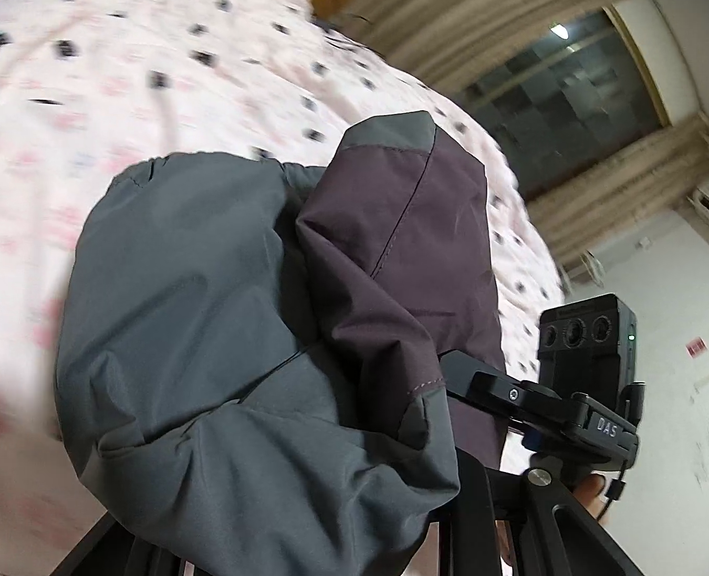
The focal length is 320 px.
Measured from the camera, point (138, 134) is 7.4 in away.
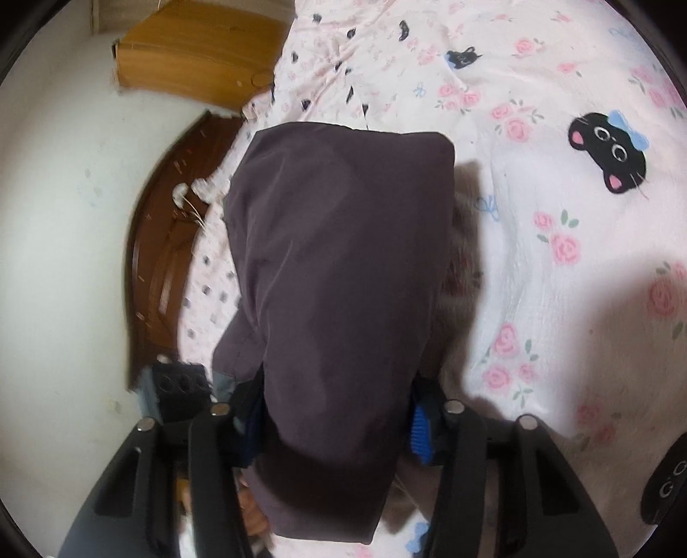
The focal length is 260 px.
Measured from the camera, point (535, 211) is 2.8 in away.
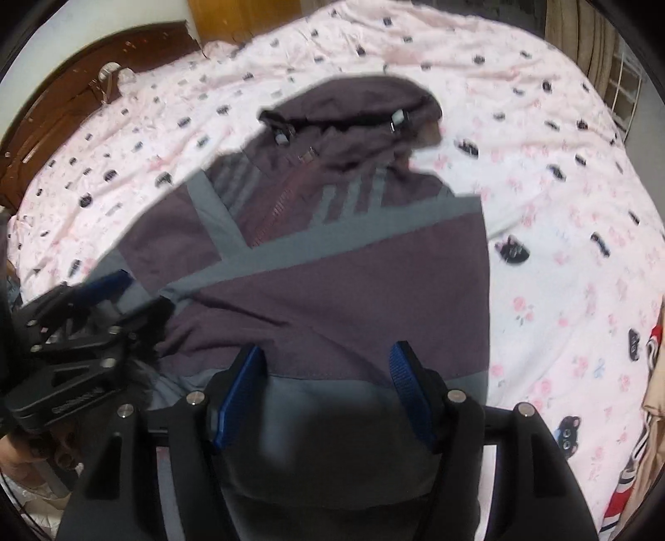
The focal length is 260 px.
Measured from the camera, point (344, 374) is 4.7 in away.
